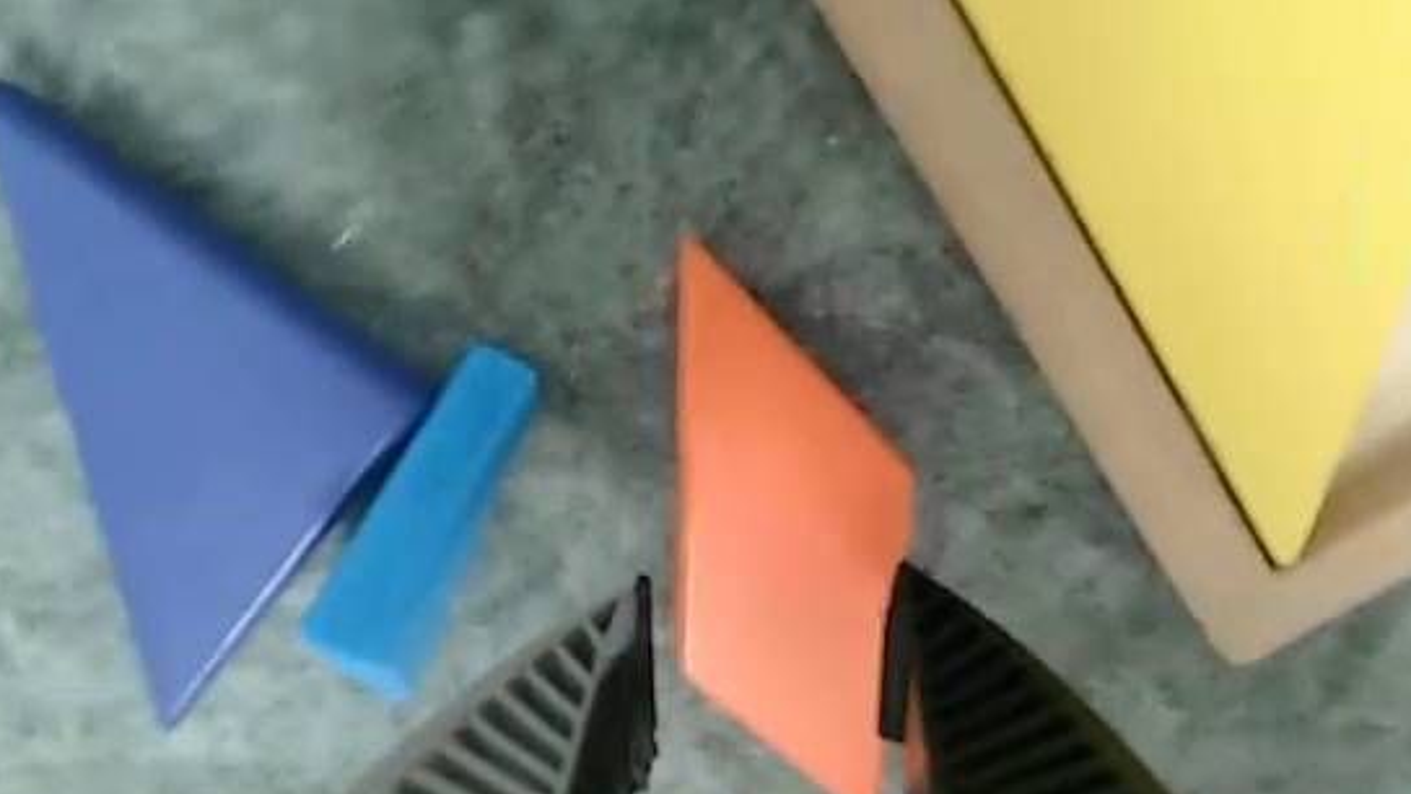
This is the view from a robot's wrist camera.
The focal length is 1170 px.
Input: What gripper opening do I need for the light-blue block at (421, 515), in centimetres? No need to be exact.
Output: Maybe 1 cm.
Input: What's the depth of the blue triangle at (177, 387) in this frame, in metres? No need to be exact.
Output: Close to 0.12 m.
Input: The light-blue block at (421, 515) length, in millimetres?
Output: I'd put the light-blue block at (421, 515) at 36 mm.
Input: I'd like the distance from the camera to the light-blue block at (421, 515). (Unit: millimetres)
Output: Estimated at 119 mm.
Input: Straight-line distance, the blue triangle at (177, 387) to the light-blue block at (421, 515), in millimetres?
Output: Straight line: 27 mm.
